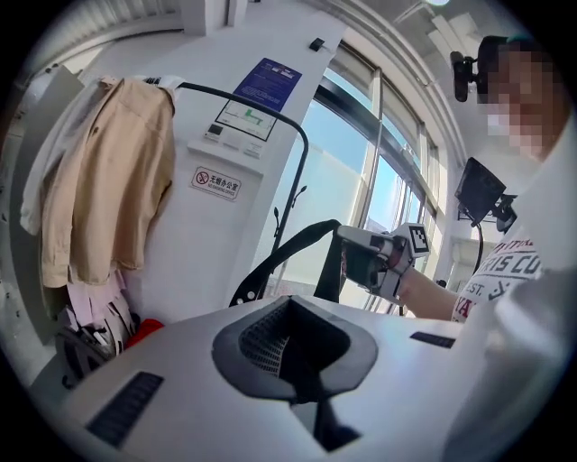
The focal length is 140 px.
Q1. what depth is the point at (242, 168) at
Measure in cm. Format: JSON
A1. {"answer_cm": 65.8}

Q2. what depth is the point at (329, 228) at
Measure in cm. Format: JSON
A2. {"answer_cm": 25.7}

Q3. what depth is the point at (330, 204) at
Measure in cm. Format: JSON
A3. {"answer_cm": 129.6}

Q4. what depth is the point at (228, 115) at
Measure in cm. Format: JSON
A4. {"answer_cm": 56.9}

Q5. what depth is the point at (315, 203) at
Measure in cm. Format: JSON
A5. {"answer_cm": 124.0}

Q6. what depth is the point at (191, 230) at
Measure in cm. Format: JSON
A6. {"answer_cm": 62.5}

